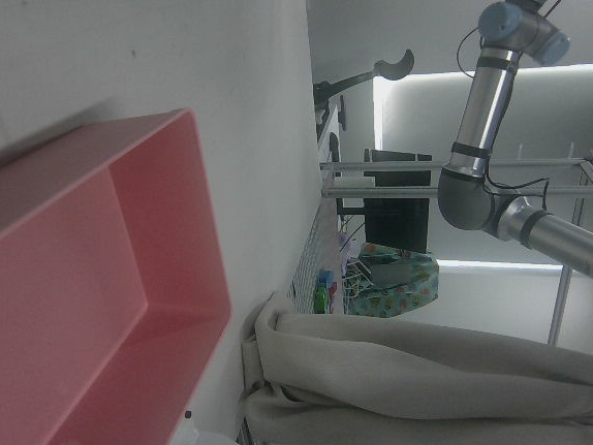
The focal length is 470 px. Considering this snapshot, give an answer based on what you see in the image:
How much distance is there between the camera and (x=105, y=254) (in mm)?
471

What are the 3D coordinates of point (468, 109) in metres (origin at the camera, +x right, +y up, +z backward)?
(0.373, 0.245, -1.039)

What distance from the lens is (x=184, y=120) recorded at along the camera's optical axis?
16.97 inches

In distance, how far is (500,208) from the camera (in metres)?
1.082

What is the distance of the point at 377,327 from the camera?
0.903m

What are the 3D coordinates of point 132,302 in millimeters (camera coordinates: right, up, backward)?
(-179, -87, -519)

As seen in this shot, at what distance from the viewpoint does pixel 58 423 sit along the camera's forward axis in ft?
1.348

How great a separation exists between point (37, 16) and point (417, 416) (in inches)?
30.42

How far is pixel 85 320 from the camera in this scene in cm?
44.2

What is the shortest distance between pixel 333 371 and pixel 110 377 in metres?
0.444

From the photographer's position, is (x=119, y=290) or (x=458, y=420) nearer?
(x=119, y=290)

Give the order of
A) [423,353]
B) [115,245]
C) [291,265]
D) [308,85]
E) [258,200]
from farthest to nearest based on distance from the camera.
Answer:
[308,85] → [291,265] → [258,200] → [423,353] → [115,245]

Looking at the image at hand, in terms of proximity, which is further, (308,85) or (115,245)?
(308,85)

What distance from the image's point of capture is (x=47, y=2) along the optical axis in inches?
15.25

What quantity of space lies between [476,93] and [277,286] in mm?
612

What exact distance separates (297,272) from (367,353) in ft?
1.600

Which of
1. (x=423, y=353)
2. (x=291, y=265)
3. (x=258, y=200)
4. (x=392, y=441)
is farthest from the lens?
(x=291, y=265)

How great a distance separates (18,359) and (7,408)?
3.5 cm

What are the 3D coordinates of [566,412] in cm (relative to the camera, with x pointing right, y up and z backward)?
(44.8, -31.6, -80.6)

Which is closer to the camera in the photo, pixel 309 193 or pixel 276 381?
pixel 276 381

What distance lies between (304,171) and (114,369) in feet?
3.204

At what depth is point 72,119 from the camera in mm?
422

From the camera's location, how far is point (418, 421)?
826 millimetres
